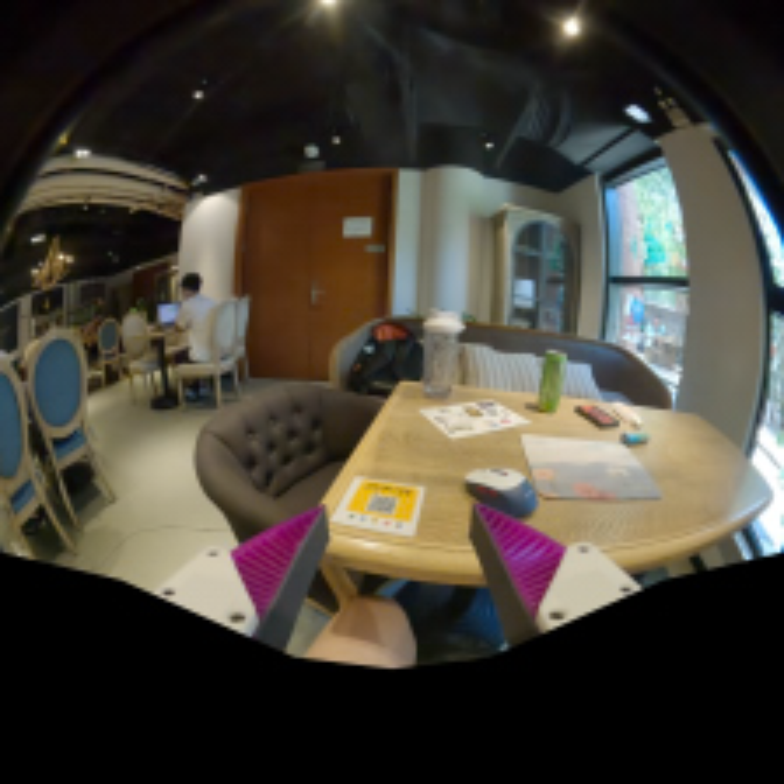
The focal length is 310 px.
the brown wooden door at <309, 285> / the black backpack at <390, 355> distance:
214.9 centimetres
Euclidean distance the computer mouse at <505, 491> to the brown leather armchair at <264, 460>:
64.1 centimetres
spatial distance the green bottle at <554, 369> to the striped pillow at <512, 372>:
83.9 centimetres
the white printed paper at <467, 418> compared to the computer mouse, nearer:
The computer mouse
